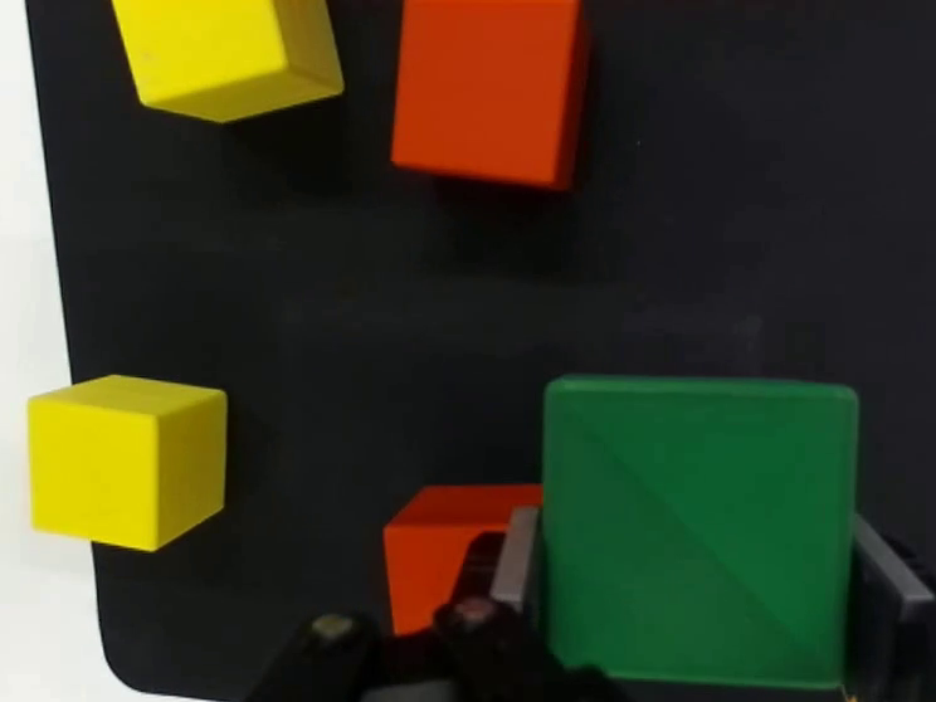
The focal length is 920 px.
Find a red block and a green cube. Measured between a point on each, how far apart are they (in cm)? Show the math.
Red block: at (492, 52), depth: about 25.5 cm
Green cube: at (700, 467), depth: about 15.4 cm
Difference across the image: about 12.0 cm
Depth difference = 25.5 - 15.4 = 10.1 cm
Straight-line distance = sqrt(difference across the image^2 + depth difference^2) = sqrt(12.0^2 + 10.1^2) = 15.7 cm
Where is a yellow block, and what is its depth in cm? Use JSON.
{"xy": [128, 432], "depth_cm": 30.4}
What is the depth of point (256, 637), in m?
0.378
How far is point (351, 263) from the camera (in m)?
0.330
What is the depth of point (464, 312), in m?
0.328
